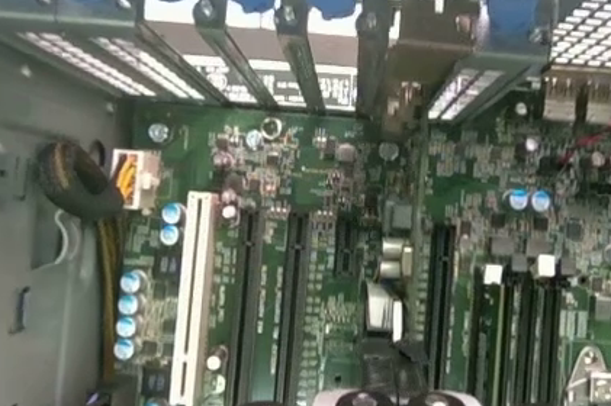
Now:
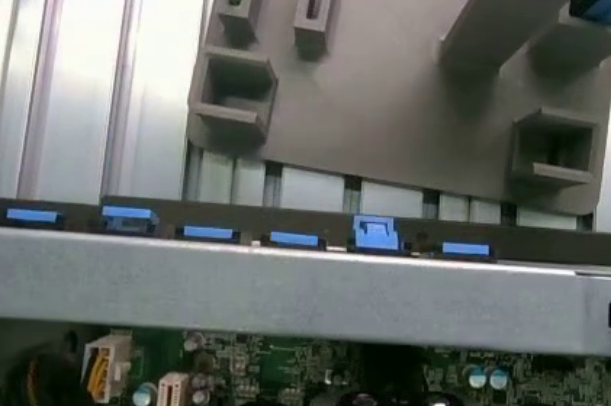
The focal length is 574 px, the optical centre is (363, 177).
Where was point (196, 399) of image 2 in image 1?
[227, 214]
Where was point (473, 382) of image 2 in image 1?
[514, 203]
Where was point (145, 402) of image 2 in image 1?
[175, 219]
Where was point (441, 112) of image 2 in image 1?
out of view
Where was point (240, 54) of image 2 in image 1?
out of view
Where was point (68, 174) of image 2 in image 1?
hidden
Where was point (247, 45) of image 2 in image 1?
out of view
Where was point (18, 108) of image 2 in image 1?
out of view
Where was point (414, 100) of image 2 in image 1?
out of view
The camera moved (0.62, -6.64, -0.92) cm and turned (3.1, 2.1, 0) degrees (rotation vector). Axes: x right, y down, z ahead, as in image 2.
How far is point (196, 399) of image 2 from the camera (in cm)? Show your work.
Match in image 1: (227, 214)
Lens distortion: small
Corrected for the turn = (227, 214) rotated by (-3.1, -2.1, 0) degrees = (204, 246)
Disparity in y = 246 - 399 = -153 px
Pixels from centre = 246 - 177 = 69 px
Depth = (focal length * move down - pixels from centre * move ahead) / disparity = (574 * (-6.64) - 69 * (-0.92)) / (-153) = (-3811.36 - (-63.48)) / (-153) = -3747.88 / (-153) = 24.5 cm
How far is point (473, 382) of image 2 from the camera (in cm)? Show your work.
Match in image 1: (514, 203)
Lens distortion: small
Corrected for the turn = (514, 203) rotated by (-3.1, -2.1, 0) degrees = (492, 234)
Disparity in y = 234 - 382 = -148 px
Pixels from centre = 234 - 177 = 57 px
Depth = (focal length * move down - pixels from centre * move ahead) / disparity = (574 * (-6.64) - 57 * (-0.92)) / (-148) = (-3811.36 - (-52.44)) / (-148) = -3758.92 / (-148) = 25.4 cm
